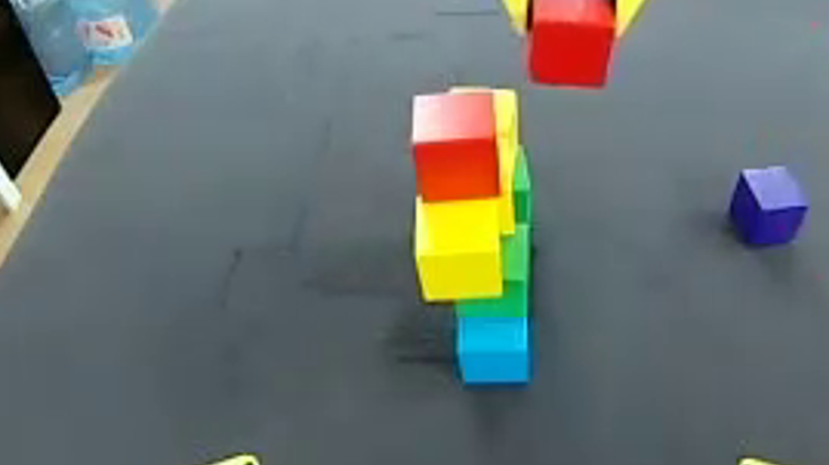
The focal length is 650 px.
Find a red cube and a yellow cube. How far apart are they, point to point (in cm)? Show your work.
Red cube: at (571, 35), depth ≈ 23.3 cm
Yellow cube: at (454, 247), depth ≈ 23.1 cm
Difference across the image ≈ 9.0 cm
Depth difference = 23.3 − 23.1 = 0.2 cm
Total distance = √(difference across the image² + depth difference²) = √(9.0² + 0.2²) = 9.0 cm
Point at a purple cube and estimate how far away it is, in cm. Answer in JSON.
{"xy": [768, 204], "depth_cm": 31.7}
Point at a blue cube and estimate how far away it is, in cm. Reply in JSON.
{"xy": [497, 355], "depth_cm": 27.6}
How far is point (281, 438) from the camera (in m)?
0.275
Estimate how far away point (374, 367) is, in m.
0.299
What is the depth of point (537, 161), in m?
0.384
